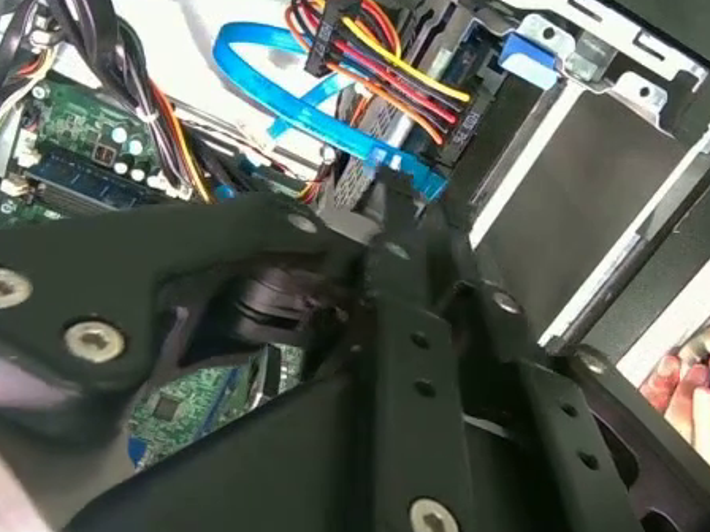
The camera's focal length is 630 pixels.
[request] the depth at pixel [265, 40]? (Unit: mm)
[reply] 196
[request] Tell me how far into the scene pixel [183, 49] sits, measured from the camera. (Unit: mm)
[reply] 328
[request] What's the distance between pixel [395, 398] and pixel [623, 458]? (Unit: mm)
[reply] 51
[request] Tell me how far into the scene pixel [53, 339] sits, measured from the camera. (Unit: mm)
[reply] 67
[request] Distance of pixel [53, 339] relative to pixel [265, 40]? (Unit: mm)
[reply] 152
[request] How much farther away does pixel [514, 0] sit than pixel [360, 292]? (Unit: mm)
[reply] 53
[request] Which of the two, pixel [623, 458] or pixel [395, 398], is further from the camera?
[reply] pixel [623, 458]
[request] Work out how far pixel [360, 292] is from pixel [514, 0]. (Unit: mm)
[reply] 99
